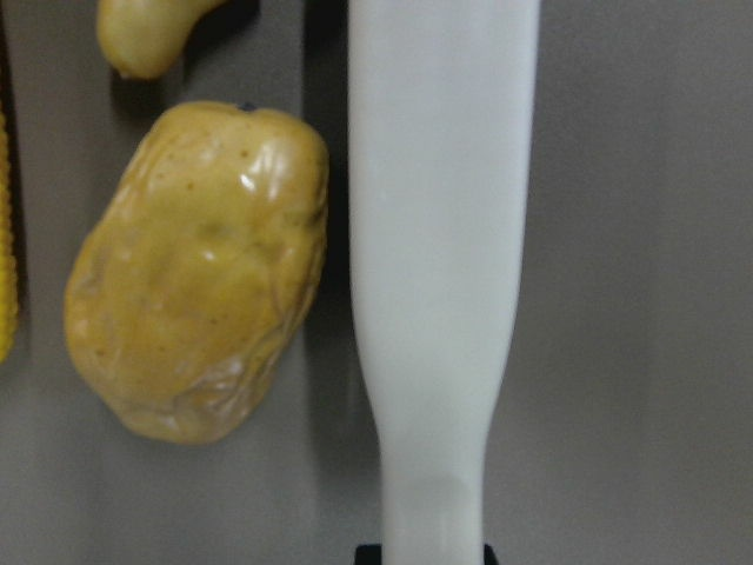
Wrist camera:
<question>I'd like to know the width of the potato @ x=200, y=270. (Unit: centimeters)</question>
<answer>5.2 centimeters or so.</answer>
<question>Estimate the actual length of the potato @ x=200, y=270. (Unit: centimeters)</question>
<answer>around 8.7 centimeters</answer>
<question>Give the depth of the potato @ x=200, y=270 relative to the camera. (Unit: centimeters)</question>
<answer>Close to 12.1 centimeters.</answer>
